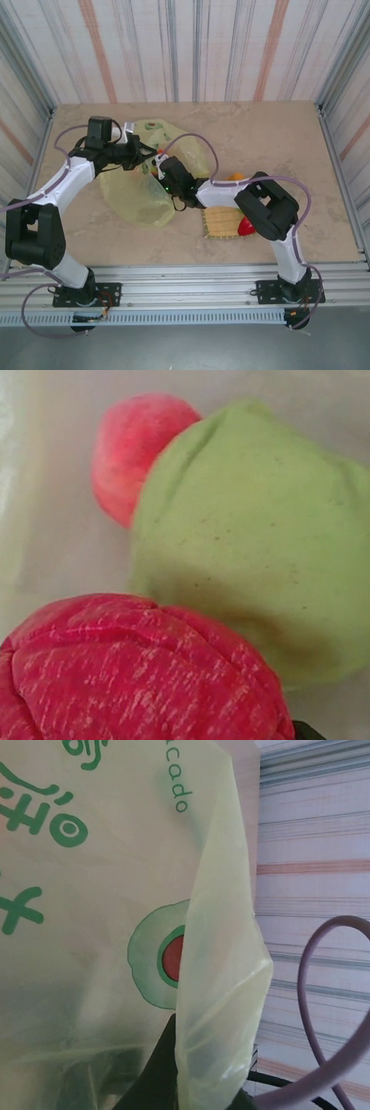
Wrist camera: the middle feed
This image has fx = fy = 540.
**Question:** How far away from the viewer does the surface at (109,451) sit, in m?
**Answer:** It's roughly 0.157 meters from the lens.

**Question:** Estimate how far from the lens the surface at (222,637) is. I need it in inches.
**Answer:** Close to 3.5 inches.

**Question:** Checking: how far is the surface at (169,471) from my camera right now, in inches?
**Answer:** 5.0 inches, roughly.

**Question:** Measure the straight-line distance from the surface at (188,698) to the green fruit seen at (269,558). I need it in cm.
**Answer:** Around 4.4 centimeters, point to point.

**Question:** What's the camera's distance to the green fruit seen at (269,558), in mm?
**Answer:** Approximately 111 millimeters.

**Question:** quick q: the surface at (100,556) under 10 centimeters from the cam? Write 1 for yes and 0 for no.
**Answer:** 0

